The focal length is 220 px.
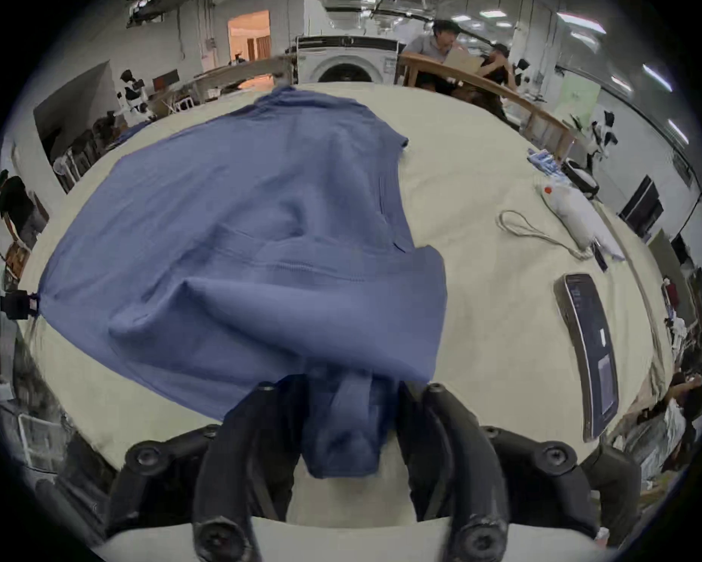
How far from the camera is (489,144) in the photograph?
0.320 metres

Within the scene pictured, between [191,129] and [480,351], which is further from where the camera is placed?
[191,129]

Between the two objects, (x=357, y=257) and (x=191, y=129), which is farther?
(x=191, y=129)

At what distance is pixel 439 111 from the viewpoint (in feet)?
1.372

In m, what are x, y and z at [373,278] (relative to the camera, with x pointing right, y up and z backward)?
(0.020, 0.002, -0.190)

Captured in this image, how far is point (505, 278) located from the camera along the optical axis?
0.143 meters

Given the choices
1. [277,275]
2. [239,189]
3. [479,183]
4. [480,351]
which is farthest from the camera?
[239,189]

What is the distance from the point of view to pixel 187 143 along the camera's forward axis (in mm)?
258

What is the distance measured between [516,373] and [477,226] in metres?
0.127

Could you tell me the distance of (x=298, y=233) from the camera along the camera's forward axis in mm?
213

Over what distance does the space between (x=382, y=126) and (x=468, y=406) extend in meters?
0.351

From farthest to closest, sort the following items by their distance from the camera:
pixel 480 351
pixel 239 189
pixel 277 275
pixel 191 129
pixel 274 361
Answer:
pixel 191 129, pixel 239 189, pixel 277 275, pixel 274 361, pixel 480 351

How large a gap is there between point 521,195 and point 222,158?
399 millimetres

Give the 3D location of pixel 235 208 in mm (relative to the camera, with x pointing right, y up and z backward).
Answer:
(-141, 89, -230)

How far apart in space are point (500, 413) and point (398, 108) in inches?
21.55

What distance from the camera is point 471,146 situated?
28.4 cm

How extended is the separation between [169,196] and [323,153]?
19.3 centimetres

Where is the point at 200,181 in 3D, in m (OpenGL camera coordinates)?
(-0.222, 0.148, -0.246)

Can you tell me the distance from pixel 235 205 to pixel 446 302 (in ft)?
0.835

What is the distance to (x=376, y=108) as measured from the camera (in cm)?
35.9

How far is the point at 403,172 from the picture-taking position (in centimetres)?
20.6

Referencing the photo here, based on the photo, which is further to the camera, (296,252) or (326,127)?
(326,127)

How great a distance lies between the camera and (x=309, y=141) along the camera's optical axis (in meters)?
0.231
